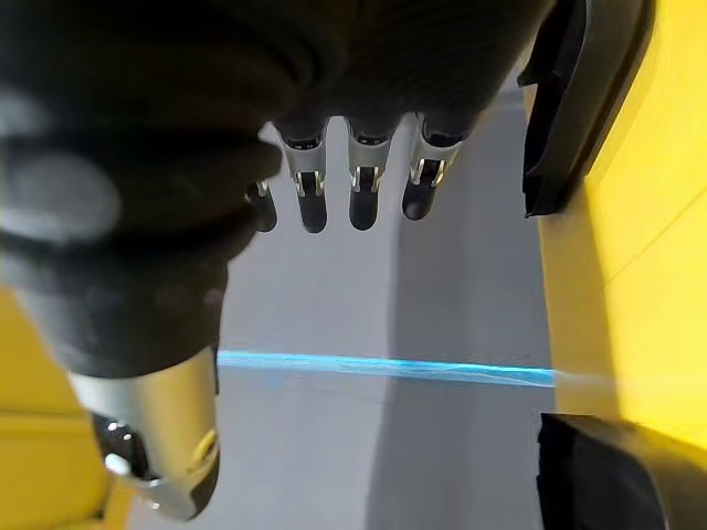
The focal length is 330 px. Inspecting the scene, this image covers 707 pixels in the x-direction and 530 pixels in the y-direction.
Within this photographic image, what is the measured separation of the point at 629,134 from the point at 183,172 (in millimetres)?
399

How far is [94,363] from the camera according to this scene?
0.079 m

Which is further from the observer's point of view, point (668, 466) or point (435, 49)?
point (668, 466)

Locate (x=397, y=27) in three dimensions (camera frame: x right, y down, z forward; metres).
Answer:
(0.013, -0.058, 0.077)

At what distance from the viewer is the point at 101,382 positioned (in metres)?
0.083

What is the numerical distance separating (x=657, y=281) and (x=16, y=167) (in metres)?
0.371

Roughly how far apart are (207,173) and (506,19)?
90 mm

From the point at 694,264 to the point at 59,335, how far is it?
1.102ft

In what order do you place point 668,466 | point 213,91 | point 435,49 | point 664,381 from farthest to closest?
point 664,381 → point 668,466 → point 435,49 → point 213,91

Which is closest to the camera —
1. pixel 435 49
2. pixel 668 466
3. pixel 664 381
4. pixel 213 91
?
pixel 213 91

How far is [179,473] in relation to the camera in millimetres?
105

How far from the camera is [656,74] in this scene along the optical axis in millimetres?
262

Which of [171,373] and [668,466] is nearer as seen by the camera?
[171,373]

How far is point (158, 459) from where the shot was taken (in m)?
0.099

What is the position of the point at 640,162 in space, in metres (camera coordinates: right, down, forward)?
(0.261, -0.102, 0.289)

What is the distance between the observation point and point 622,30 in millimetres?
266

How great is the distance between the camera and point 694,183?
0.727 feet

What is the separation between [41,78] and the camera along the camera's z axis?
47 millimetres

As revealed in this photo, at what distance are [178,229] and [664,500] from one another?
216 mm

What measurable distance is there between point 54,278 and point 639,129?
0.411 meters

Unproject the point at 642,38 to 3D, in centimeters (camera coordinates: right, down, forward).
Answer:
(26.0, -20.9, 28.1)

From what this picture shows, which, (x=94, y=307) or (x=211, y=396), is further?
(x=211, y=396)

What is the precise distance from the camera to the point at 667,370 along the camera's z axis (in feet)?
0.749
